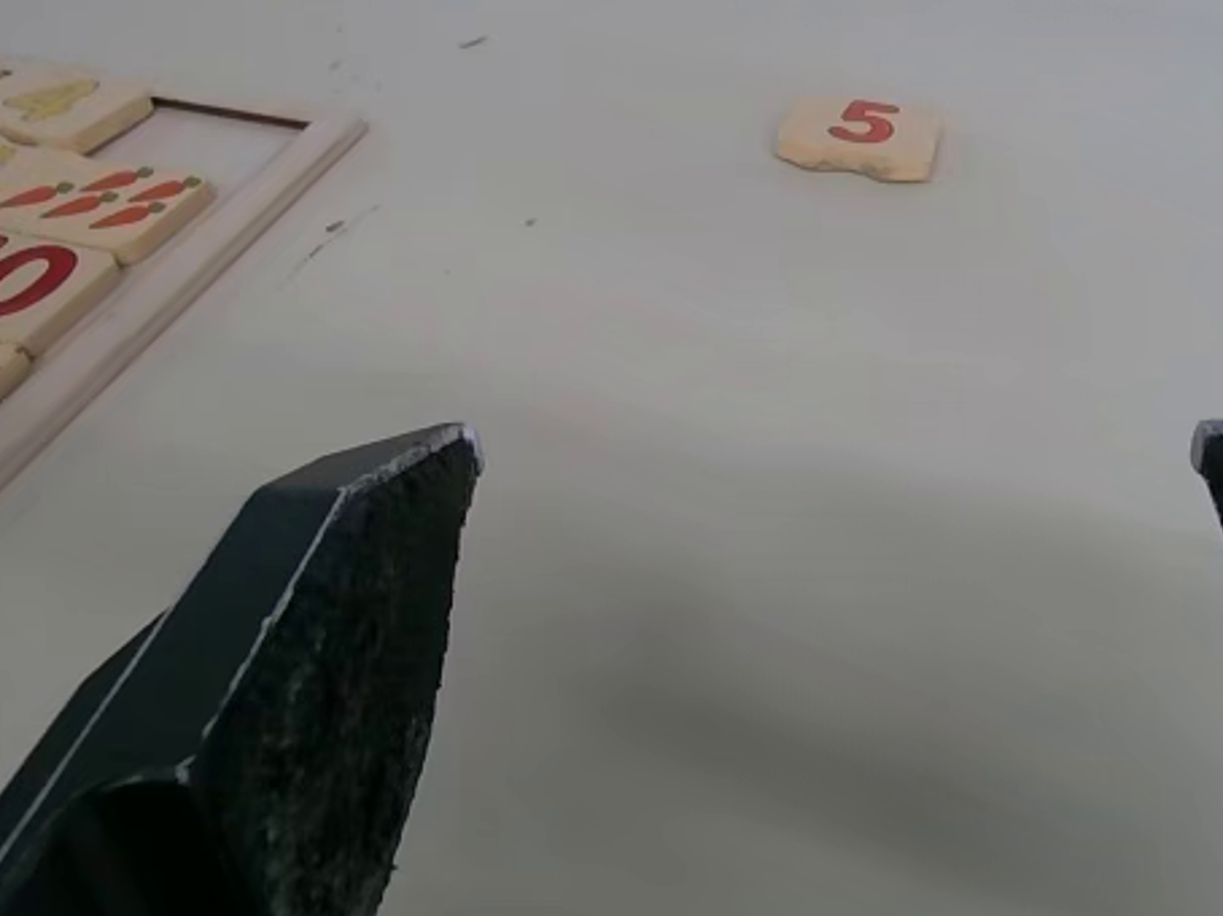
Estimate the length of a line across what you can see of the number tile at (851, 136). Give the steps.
Actual span ≈ 3.5 cm
Edges: (781, 126), (936, 148)
Span in the image = √((936 - 781)² + (148 - 126)²) = 157 px
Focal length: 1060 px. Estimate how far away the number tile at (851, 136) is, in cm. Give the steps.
Distance = focal length × actual span / span in the image = 1060 × 3.5 / 157 = 23.6 cm
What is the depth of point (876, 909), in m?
0.109
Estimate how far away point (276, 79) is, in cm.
25.2
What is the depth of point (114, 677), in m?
0.061
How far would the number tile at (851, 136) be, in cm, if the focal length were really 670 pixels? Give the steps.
Distance = focal length × actual span / span in the image = 670 × 3.5 / 157 = 14.9 cm
